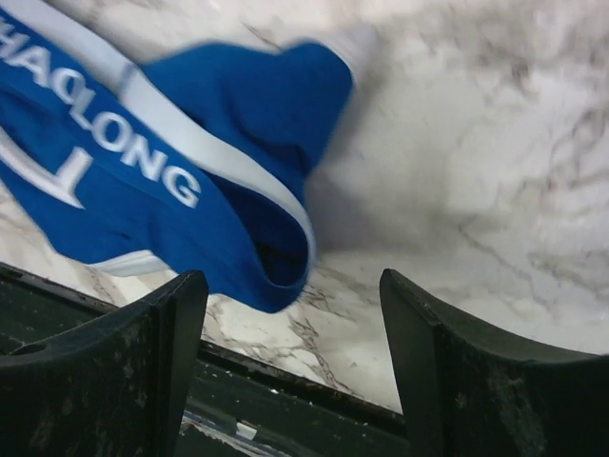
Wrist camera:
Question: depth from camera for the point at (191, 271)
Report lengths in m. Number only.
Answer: 0.141

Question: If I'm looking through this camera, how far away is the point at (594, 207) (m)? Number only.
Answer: 0.147

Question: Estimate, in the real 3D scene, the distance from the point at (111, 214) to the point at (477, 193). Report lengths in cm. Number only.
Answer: 17.6

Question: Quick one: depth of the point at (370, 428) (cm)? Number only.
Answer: 23.4

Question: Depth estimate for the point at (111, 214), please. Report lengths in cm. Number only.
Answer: 18.9

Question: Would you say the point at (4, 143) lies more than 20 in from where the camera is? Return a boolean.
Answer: false

